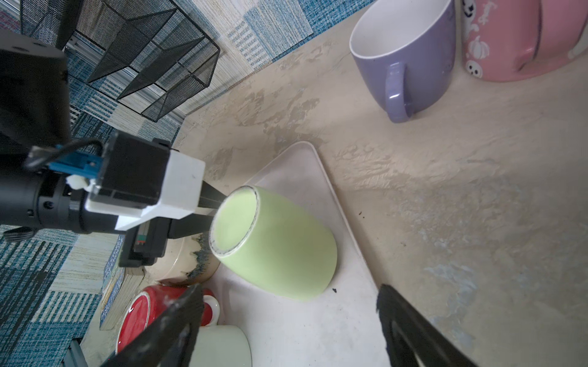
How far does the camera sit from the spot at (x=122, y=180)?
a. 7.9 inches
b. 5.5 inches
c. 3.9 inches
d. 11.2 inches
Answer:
c. 3.9 inches
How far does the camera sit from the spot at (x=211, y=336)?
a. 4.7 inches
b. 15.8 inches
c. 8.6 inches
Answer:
c. 8.6 inches
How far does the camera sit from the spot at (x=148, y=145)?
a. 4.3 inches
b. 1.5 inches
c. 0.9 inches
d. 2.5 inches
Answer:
a. 4.3 inches
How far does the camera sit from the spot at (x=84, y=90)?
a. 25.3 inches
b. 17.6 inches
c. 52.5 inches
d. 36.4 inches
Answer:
a. 25.3 inches
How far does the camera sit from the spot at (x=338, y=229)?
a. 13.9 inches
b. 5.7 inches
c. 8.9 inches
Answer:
c. 8.9 inches
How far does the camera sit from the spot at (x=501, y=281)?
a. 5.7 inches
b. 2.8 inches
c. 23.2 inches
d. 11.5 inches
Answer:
a. 5.7 inches
